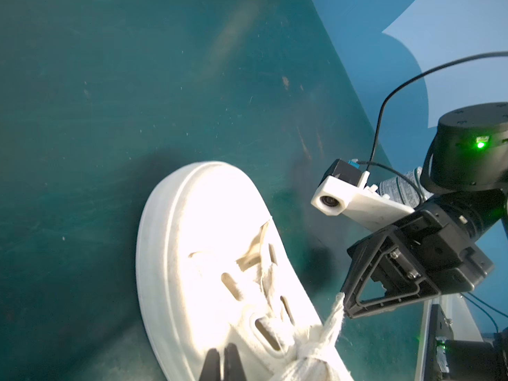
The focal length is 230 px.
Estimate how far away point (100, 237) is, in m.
0.134
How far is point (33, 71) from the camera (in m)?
0.135
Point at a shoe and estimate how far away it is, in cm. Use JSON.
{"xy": [221, 291], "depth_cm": 12.2}
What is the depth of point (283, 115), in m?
0.284
